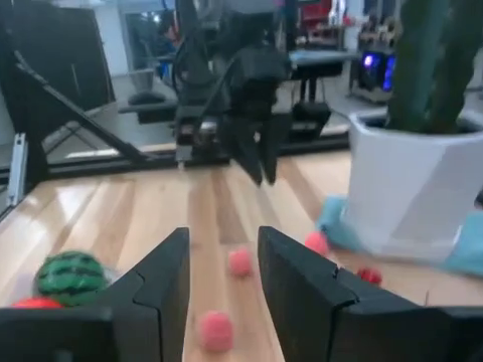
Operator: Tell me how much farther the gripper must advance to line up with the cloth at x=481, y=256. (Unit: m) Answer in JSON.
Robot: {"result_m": 0.189}
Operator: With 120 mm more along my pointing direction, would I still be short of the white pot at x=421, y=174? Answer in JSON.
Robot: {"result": true}
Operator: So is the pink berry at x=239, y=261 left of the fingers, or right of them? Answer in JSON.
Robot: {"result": "right"}
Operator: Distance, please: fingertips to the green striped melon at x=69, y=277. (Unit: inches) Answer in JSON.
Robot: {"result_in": 8.5}
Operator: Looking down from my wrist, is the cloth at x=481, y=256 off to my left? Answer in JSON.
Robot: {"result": false}
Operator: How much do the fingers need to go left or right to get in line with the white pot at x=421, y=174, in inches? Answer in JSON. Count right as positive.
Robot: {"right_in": 8.1}
